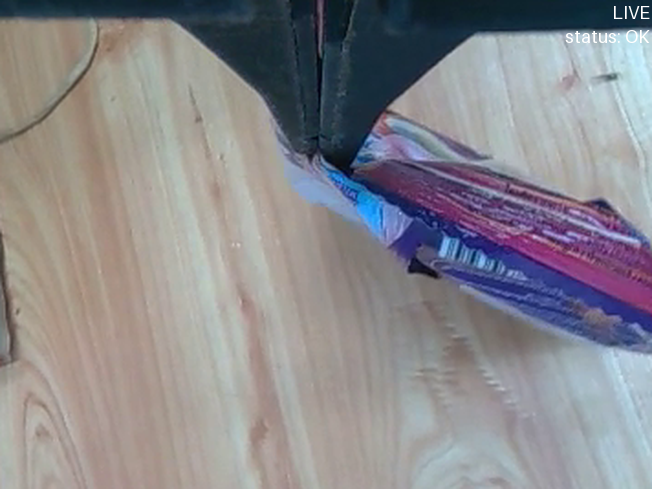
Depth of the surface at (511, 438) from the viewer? about 28.0 centimeters
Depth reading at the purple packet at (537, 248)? about 13.2 centimeters
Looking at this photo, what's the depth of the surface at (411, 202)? about 13.3 centimeters
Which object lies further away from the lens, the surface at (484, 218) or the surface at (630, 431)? the surface at (630, 431)
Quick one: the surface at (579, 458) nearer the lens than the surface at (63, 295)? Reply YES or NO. YES
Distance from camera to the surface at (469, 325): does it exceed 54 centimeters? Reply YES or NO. NO
